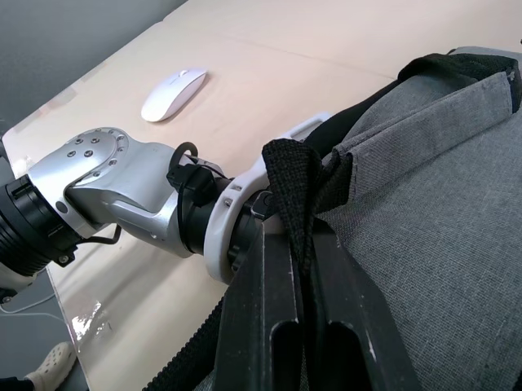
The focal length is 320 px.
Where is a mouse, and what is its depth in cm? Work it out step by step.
Pixel: (174, 94)
Edge pixels: (145, 120), (197, 68)
Apparent size = √((197 − 145)² + (120 − 68)²) = 74 px
Physical size ≈ 11.0 cm
Depth = focal length × physical size ÷ apparent size = 320 × 11.0 ÷ 74 = 47.6 cm
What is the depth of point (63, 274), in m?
0.316
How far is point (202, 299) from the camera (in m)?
0.246
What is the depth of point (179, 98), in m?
0.438
